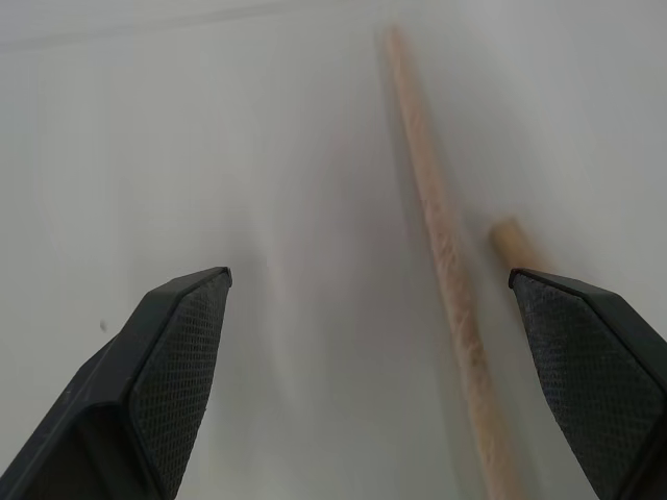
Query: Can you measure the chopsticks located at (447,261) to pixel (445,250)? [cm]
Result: Straight line: 0.4 cm.
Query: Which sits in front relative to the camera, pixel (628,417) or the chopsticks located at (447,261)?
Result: Pixel (628,417) is in front.
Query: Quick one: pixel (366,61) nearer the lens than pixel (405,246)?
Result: No.
